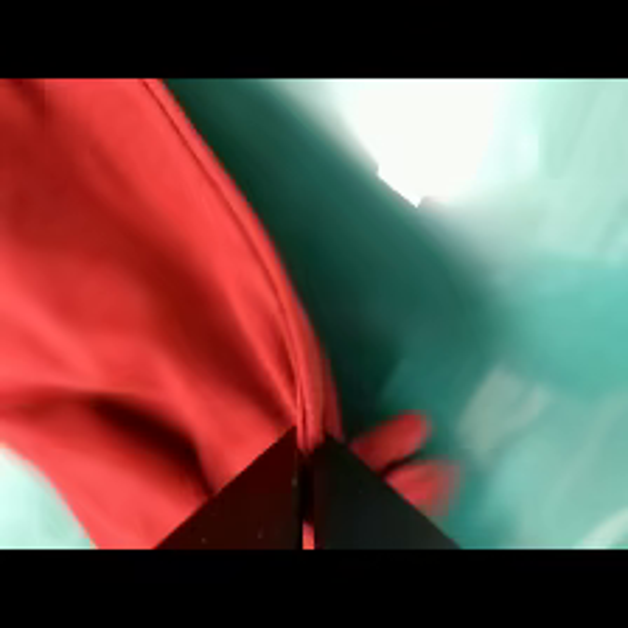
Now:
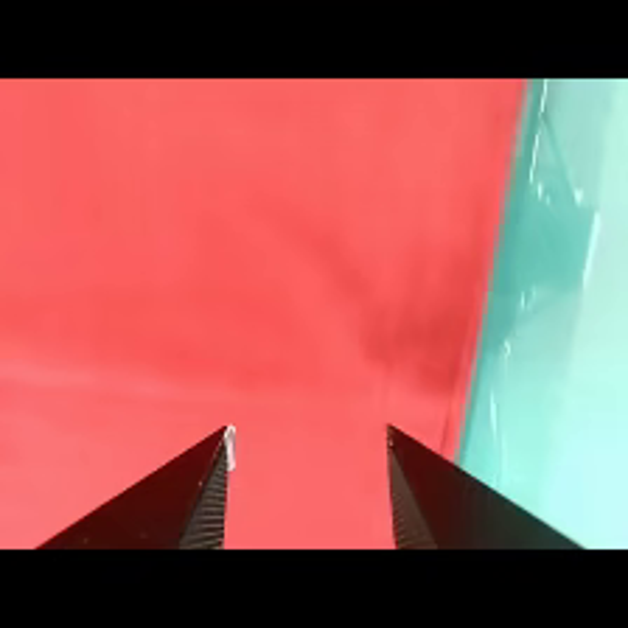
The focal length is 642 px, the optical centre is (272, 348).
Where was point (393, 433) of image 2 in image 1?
on the gripper
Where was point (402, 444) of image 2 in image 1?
on the gripper
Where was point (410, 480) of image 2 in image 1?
on the gripper
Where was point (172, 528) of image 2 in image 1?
on the gripper
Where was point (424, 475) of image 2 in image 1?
on the gripper
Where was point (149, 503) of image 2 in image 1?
on the gripper
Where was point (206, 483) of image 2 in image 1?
on the gripper
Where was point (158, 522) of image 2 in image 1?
on the gripper
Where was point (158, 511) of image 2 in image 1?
on the gripper
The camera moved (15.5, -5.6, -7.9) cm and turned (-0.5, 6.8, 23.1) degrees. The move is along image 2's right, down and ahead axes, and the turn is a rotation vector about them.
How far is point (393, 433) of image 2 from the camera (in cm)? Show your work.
Match in image 1: it moves with the camera, so can't triangulate
Depth by eye: about 16.0 cm
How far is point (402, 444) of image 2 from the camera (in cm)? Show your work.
Match in image 1: it moves with the camera, so can't triangulate
Depth by eye: about 15.2 cm
